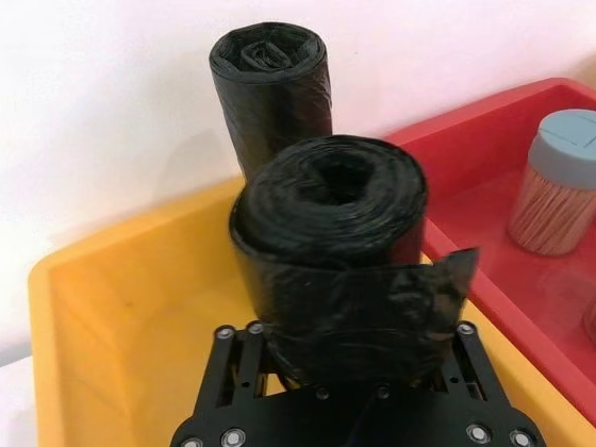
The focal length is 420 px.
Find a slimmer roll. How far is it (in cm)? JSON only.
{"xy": [272, 80], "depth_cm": 14.0}
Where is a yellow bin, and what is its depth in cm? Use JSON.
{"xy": [105, 320], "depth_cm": 25.5}
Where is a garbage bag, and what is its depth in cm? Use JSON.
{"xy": [331, 234], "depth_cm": 9.0}
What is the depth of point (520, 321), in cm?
17.9
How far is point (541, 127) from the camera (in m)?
0.24
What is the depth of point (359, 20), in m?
0.23
